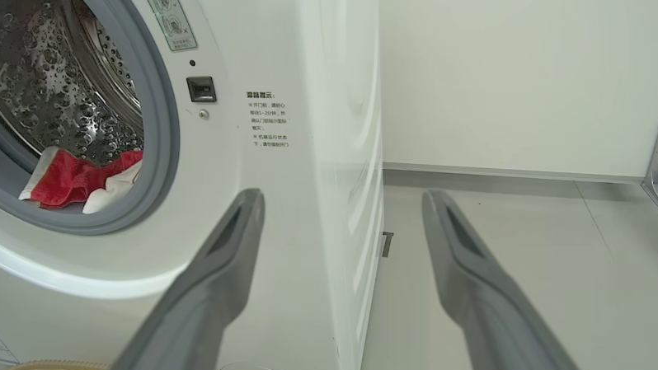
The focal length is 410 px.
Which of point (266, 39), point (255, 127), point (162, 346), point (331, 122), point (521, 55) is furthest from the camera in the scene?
point (521, 55)

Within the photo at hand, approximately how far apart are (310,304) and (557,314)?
49.6 cm

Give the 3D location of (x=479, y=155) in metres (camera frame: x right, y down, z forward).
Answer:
(0.333, -0.071, 0.919)

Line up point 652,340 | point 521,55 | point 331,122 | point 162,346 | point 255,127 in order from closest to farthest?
1. point 162,346
2. point 255,127
3. point 331,122
4. point 652,340
5. point 521,55

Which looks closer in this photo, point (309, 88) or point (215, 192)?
point (309, 88)

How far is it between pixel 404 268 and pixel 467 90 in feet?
1.283

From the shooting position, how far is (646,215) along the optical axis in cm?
89.1

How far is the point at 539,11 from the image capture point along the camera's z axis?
2.464 ft

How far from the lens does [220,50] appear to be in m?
0.290

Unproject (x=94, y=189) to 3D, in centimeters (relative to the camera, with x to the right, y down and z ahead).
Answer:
(-28.0, 0.4, 47.5)

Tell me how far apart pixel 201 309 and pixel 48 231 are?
0.483m

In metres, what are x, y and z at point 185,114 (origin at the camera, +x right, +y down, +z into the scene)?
(-0.123, -0.061, 0.341)

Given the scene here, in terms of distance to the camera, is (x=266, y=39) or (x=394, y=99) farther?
(x=394, y=99)

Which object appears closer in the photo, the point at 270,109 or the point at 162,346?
the point at 162,346

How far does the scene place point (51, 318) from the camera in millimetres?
507

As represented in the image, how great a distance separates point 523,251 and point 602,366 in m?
0.270

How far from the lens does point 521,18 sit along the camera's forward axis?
2.509ft

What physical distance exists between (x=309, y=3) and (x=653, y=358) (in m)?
0.702

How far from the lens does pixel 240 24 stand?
0.279m

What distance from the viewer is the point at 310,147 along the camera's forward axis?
1.038 ft

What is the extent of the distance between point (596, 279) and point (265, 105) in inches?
28.67

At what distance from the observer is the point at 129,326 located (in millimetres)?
479

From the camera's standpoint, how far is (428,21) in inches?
31.58
